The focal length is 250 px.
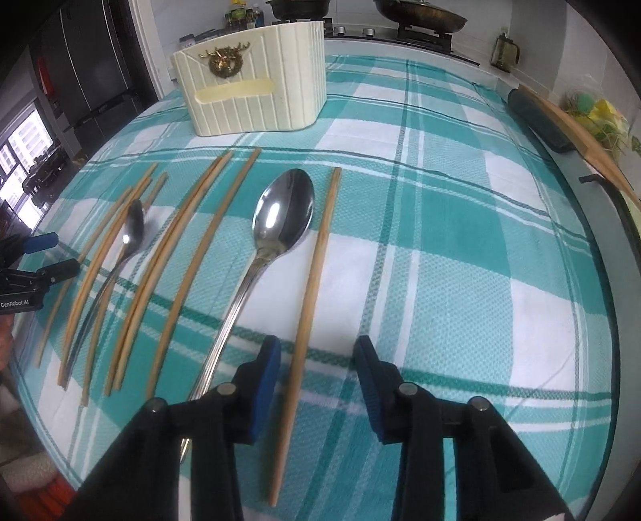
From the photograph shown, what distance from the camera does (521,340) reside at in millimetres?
113

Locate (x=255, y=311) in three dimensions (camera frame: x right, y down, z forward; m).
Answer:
(-0.035, 0.020, 0.137)

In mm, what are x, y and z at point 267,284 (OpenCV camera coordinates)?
(-29, 4, 145)

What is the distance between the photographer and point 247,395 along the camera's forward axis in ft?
0.247

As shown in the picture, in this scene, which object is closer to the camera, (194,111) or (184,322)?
(184,322)

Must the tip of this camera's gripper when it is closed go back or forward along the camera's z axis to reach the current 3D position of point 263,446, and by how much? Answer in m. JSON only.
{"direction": "back", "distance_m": 0.029}

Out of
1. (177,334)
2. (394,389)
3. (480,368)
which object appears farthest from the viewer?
(177,334)

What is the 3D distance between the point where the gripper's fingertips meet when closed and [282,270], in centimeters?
5.0

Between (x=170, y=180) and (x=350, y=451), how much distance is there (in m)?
0.273

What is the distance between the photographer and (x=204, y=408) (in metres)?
0.065

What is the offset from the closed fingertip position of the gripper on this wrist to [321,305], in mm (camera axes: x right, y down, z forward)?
(2, -21, 7)

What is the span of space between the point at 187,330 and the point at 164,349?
2.0cm

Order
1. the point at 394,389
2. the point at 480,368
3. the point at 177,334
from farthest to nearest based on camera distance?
the point at 177,334, the point at 480,368, the point at 394,389

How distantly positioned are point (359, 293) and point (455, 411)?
85 mm

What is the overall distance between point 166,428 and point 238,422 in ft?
0.084

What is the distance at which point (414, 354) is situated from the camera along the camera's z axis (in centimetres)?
11.9

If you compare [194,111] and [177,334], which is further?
[194,111]

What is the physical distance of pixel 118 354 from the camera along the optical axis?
12.1 cm

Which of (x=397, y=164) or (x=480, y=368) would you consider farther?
(x=397, y=164)

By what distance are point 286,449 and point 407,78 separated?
583 mm

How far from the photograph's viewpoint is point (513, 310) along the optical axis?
0.124 metres

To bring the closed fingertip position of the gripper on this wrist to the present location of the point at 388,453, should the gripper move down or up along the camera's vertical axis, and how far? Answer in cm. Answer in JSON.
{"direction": "down", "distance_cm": 5.0}

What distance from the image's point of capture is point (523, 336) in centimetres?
11.4

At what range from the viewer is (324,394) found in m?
0.113

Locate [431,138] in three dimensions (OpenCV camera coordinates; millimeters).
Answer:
(128, -154, 220)

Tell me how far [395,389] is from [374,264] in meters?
0.084

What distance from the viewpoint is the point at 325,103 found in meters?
0.271
